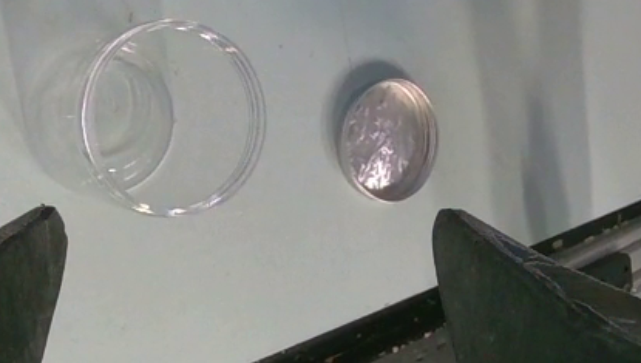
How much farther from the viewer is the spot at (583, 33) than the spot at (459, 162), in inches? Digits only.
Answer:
3.5
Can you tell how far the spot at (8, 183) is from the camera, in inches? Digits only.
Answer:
12.7
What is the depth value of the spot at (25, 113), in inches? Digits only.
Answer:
12.8
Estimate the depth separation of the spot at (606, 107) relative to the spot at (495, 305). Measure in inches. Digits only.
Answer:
21.0
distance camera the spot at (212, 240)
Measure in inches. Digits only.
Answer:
15.7
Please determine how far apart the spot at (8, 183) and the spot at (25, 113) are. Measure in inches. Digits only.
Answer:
1.4
